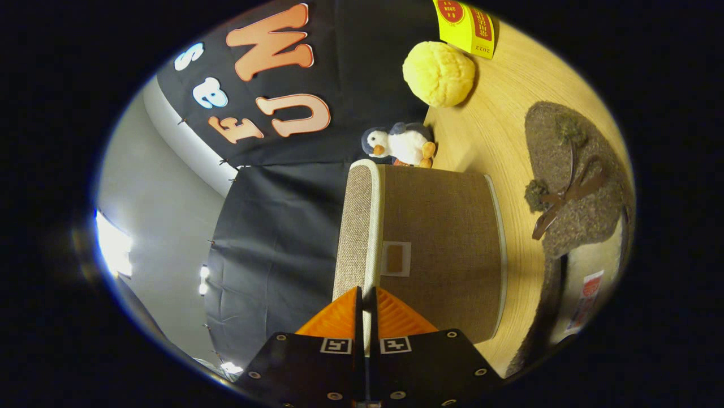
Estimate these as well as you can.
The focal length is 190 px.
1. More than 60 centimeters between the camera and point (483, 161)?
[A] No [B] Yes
A
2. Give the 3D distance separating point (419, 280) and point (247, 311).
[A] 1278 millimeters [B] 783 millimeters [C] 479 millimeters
A
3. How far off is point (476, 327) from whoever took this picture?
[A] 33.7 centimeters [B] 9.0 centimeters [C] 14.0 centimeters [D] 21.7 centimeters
C
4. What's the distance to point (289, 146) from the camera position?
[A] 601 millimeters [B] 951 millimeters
B
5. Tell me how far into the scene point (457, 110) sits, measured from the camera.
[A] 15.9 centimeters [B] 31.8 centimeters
B
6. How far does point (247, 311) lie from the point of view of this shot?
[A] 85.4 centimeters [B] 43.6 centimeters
A
